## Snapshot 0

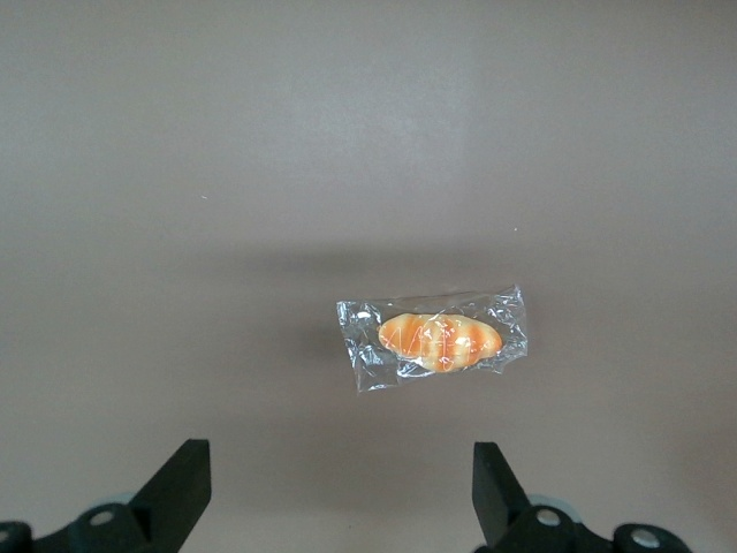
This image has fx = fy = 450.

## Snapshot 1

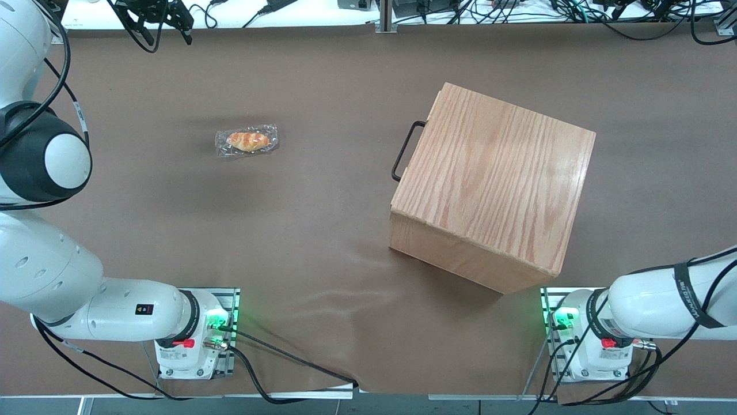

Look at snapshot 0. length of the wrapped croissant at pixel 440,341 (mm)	202
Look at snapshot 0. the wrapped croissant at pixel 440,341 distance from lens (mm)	470
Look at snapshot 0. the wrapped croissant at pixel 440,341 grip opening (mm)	81
